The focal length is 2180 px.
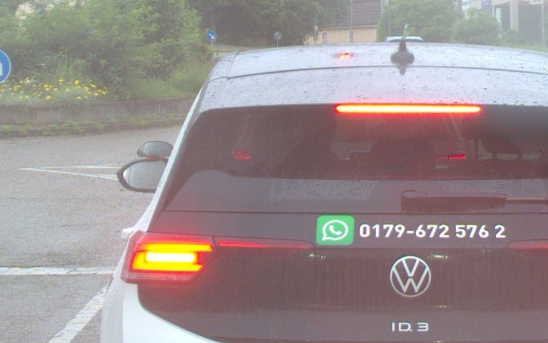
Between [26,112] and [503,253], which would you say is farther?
[26,112]

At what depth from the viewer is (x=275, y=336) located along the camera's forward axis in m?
5.74

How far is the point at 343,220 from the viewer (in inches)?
230

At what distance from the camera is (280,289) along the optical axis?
19.1 feet

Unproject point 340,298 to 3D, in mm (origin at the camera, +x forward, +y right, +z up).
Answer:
(5807, 178, -334)

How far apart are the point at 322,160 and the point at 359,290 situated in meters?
0.36

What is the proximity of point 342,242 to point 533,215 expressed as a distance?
514 mm

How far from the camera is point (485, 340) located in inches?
226

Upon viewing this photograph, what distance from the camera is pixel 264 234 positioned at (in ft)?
19.3

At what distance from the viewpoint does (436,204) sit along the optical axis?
579 cm

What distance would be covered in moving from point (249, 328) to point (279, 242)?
0.90 ft

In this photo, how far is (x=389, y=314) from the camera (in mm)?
5772

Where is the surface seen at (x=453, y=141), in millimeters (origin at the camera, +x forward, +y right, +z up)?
(5805, 480, 78)

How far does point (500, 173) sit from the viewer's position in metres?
5.74

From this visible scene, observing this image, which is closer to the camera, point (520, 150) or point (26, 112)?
point (520, 150)

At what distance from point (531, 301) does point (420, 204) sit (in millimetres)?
390

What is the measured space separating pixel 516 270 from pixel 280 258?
630mm

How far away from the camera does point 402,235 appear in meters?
5.74

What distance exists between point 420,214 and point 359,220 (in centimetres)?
17

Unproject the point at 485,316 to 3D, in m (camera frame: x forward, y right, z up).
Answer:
(5.76, 0.56, -0.38)
